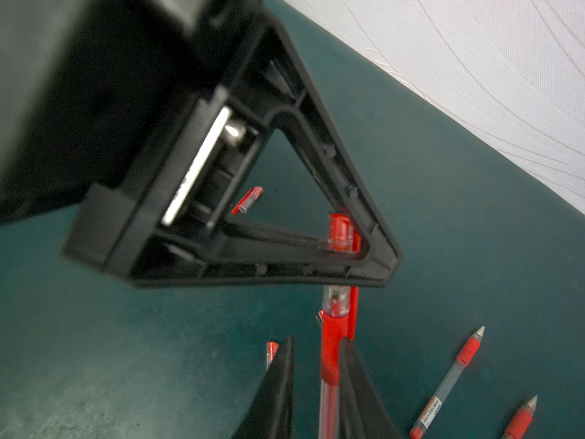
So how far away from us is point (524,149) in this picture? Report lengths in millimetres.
Somewhere near 423 millimetres.
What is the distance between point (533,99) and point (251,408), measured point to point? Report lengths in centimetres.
That's roughly 57.1 centimetres.
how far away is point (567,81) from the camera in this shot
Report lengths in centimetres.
It's 34.3 centimetres away.
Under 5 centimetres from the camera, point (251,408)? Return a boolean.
False
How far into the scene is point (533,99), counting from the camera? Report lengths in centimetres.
It's roughly 37.9 centimetres from the lens.
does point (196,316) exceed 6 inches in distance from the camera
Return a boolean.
True
